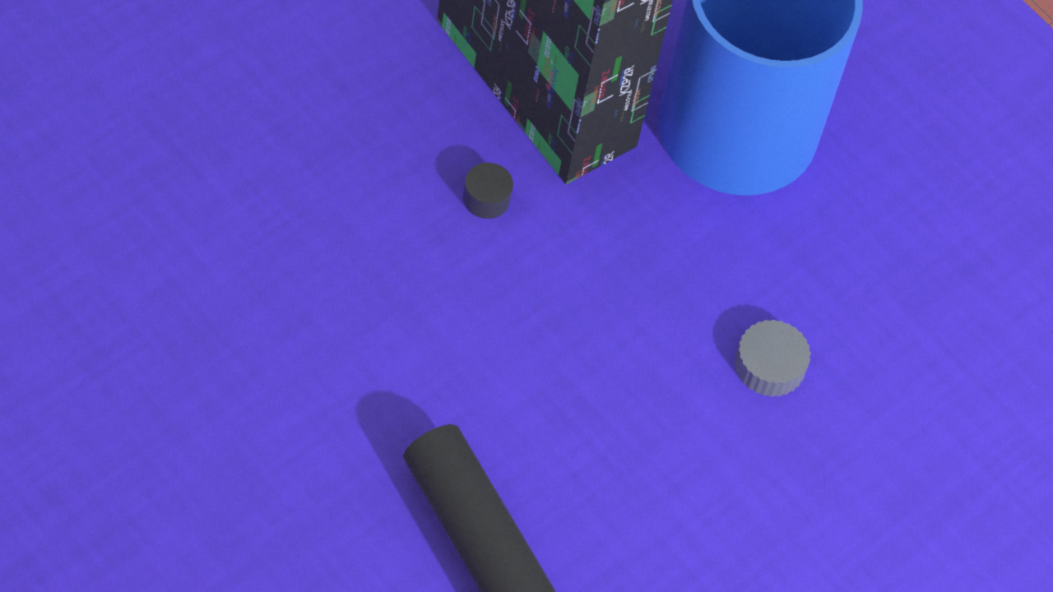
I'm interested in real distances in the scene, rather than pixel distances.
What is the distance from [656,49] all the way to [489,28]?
3.16 inches

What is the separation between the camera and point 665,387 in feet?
3.772

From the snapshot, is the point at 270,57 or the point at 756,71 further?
the point at 270,57

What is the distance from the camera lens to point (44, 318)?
113.7 centimetres

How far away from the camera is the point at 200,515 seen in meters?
1.101

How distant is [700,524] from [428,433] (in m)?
0.114

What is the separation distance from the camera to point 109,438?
1114mm

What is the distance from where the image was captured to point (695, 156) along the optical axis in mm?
1188

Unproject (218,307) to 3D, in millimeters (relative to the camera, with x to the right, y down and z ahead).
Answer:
(-123, 4, 1148)

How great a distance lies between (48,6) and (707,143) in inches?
11.22

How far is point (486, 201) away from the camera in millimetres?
1171

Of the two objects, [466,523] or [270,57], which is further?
[270,57]

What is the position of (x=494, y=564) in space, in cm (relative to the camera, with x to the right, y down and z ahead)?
(-1.2, 10.1, 107.7)

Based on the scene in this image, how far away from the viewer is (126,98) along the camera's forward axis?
3.915 ft

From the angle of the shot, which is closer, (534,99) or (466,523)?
(466,523)

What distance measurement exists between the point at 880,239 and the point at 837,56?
0.101 metres

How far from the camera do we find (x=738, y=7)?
3.921 feet
